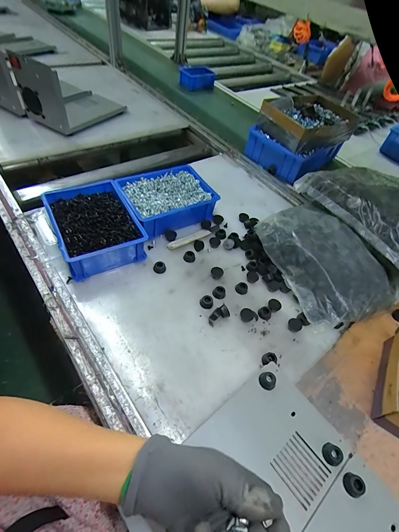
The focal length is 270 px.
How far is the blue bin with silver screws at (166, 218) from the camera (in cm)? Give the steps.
Edges: (138, 220), (218, 194)
True size ≈ 19.8 cm
Apparent size = √((218 − 138)² + (220 − 194)²) = 84 px
Depth = focal length × true size / apparent size = 270 × 19.8 / 84 = 63.6 cm
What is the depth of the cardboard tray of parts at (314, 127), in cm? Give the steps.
Edges: (256, 123), (358, 122)
True size ≈ 29.9 cm
Apparent size = √((358 − 256)² + (123 − 122)²) = 102 px
Depth = focal length × true size / apparent size = 270 × 29.9 / 102 = 79.1 cm
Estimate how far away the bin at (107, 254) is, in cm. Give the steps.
Edges: (82, 185), (113, 269)
True size ≈ 18.4 cm
Apparent size = √((113 − 82)² + (269 − 185)²) = 90 px
Depth = focal length × true size / apparent size = 270 × 18.4 / 90 = 55.2 cm
